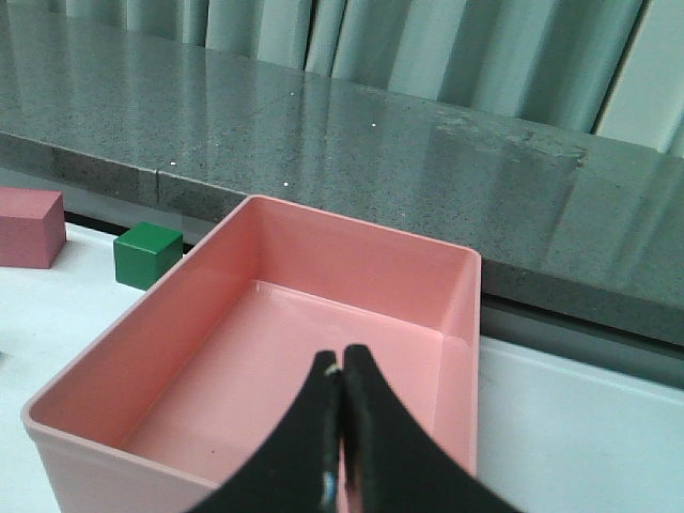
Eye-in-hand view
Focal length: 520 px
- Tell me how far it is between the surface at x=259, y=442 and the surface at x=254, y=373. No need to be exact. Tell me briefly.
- Just about 72 millimetres.
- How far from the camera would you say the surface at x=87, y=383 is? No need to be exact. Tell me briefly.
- I'd say 320 millimetres.
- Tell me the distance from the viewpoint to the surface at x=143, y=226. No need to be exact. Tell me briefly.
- Its depth is about 546 millimetres.
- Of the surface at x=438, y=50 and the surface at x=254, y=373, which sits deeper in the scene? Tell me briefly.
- The surface at x=438, y=50, it's more distant.
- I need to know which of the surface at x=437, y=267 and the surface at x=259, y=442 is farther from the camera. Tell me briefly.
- The more distant is the surface at x=437, y=267.
